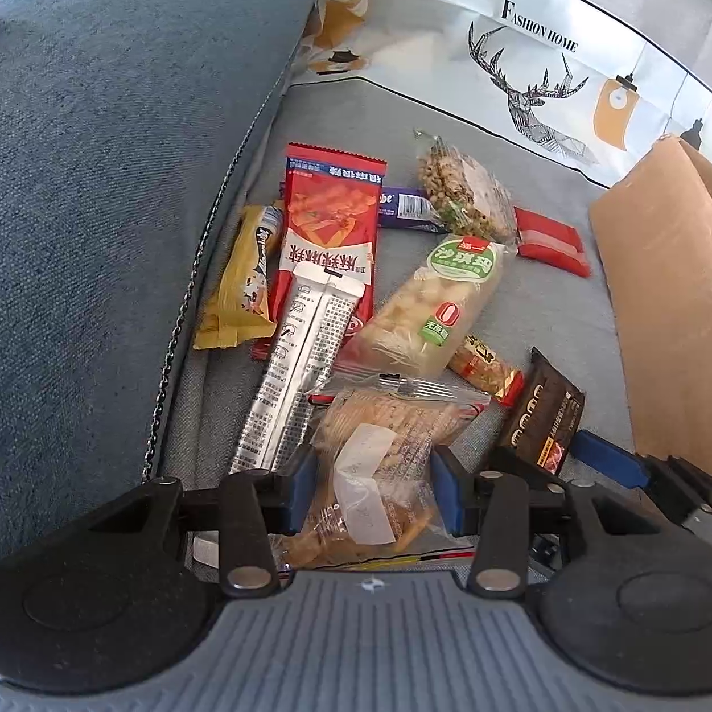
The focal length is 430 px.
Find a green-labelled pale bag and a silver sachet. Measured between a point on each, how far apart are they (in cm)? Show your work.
Green-labelled pale bag: at (435, 308), depth ≈ 22.4 cm
Silver sachet: at (297, 364), depth ≈ 20.2 cm
Difference across the image ≈ 7.5 cm
Depth difference = 22.4 - 20.2 = 2.2 cm
Total distance = sqrt(difference across the image^2 + depth difference^2) = sqrt(7.5^2 + 2.2^2) = 7.8 cm
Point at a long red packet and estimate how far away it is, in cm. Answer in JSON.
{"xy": [331, 222], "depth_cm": 23.9}
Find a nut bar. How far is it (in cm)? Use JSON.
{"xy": [462, 194], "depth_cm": 25.6}
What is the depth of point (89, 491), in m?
0.091
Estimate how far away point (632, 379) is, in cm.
29.0
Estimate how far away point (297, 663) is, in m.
0.043
